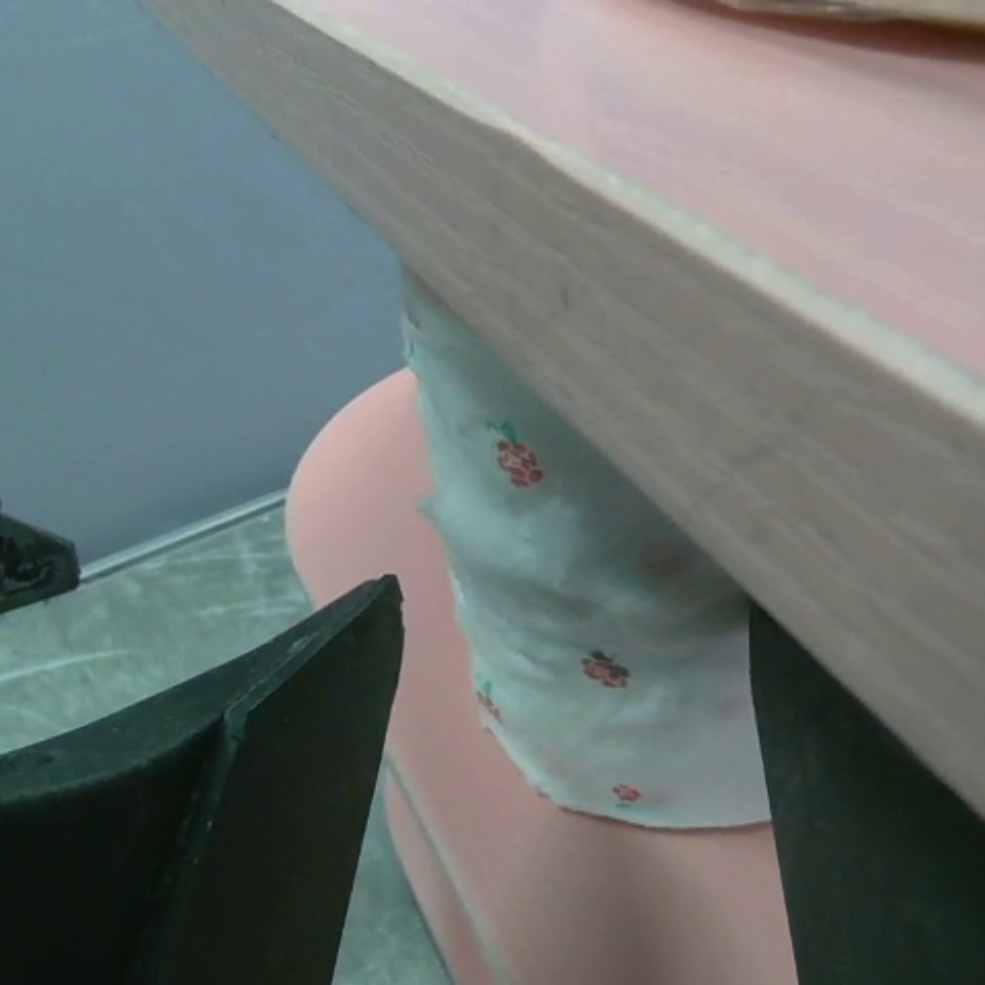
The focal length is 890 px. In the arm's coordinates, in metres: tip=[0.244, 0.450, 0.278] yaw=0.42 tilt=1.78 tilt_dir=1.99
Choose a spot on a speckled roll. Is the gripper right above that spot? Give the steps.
Speckled roll: at (581, 614)
Where the gripper would land: (570, 600)
Offset right in the picture ≈ 0.002 m
Offset up in the picture ≈ -0.002 m
Picture right, in the arm's axes = (cos(yaw), sin(yaw)) = (cos(0.42), sin(0.42)) = (0.913, 0.408)
Picture up, in the arm's axes = (-sin(yaw), cos(yaw)) = (-0.408, 0.913)
Move = offset right × picture right + offset up × picture up = 0.002 × (0.913, 0.408) + (-0.002) × (-0.408, 0.913) = (0.003, -0.001) m
New position = tip + move = (0.244, 0.450) + (0.003, -0.001) = (0.247, 0.449) m
Distance to move = √(0.003² + (-0.001)²) = 0.003 m
Lined up (within 0.02 m)? 0.003 < 0.02, so yes
